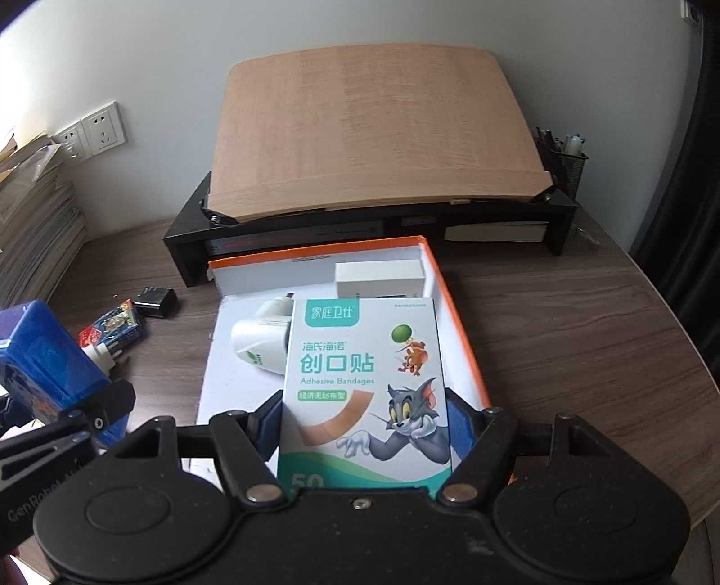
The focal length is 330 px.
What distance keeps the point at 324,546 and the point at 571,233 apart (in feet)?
1.711

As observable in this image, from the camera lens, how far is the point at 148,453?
0.072 meters

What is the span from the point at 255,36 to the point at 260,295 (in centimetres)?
37.8

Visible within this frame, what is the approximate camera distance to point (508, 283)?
35.4cm

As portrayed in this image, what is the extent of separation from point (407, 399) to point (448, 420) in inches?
0.69

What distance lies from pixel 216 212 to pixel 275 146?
4.08 inches

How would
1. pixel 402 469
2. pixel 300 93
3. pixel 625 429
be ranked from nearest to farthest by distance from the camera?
pixel 402 469 → pixel 625 429 → pixel 300 93

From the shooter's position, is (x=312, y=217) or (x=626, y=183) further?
(x=626, y=183)

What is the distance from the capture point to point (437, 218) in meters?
0.427

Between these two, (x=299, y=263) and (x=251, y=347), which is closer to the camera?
(x=251, y=347)

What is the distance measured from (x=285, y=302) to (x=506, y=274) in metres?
0.248

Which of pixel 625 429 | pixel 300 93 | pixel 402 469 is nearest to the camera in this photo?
pixel 402 469

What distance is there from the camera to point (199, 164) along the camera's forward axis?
1.548 feet

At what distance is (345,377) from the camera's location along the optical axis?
0.128m

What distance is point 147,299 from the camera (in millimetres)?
342

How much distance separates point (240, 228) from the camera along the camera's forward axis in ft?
1.070

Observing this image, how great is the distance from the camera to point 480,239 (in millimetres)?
394

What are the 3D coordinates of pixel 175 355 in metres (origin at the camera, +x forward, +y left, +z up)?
(0.310, 0.194, -0.042)

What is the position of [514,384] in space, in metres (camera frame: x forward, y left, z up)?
(0.267, -0.133, -0.060)

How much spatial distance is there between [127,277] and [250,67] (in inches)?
13.97

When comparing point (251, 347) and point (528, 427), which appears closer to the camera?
point (528, 427)

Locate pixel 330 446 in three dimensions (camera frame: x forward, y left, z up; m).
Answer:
(0.113, 0.011, -0.047)

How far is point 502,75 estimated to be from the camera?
0.356m
